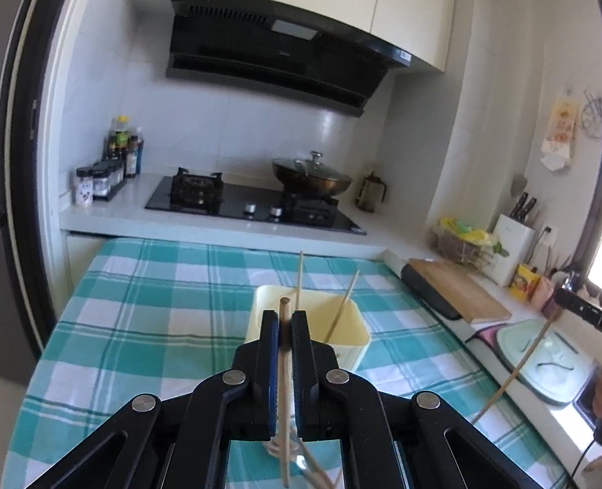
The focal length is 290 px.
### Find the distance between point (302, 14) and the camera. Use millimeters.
About 748mm.

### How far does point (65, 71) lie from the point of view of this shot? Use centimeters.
About 44cm.

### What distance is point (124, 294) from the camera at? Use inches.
About 20in.

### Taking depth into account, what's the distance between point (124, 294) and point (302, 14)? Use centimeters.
About 97cm.

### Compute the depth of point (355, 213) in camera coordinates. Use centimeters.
About 130cm.

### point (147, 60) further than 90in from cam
No.

